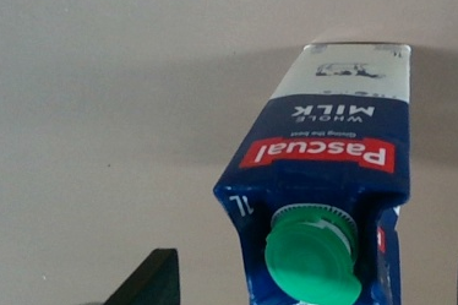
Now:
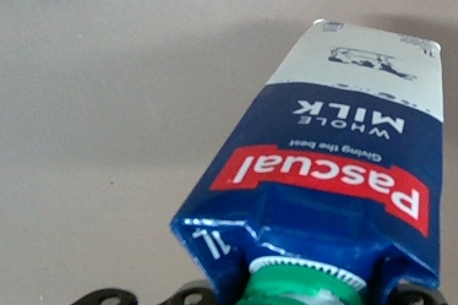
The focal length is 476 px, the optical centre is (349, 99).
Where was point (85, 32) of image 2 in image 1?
[71, 5]
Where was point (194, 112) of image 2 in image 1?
[192, 92]
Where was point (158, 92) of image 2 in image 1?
[153, 71]
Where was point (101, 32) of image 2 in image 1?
[88, 5]
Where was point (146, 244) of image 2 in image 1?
[147, 227]
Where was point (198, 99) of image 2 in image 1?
[197, 79]
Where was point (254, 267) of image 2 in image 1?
moved
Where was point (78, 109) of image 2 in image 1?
[70, 88]
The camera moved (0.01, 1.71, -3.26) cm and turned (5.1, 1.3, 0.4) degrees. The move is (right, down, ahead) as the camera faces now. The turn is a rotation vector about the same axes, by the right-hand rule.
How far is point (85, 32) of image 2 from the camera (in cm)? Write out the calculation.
In image 1: (71, 5)
Lens distortion: small
With the camera's turn undone = (71, 5) rotated by (-5.1, -1.3, -0.4) degrees = (60, 49)
Disparity in x = 60 - 85 = -25 px
Pixels from centre = 60 - 349 = -289 px
Depth = (focal length * move right - pixels from centre * move ahead) / disparity = (476 * 0.01 - (-289) * (-3.26)) / (-25) = (4.76 - 942.14) / (-25) = -937.38 / (-25) = 37.5 cm
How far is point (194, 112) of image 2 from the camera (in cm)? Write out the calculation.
In image 1: (192, 92)
Lens distortion: small
With the camera's turn undone = (192, 92) rotated by (-5.1, -1.3, -0.4) degrees = (180, 136)
Disparity in y = 136 - 112 = 24 px
Pixels from centre = 136 - 99 = 37 px
Depth = (focal length * move down - pixels from centre * move ahead) / disparity = (476 * 1.71 - 37 * (-3.26)) / 24 = (813.96 - (-120.62)) / 24 = 934.58 / 24 = 38.9 cm
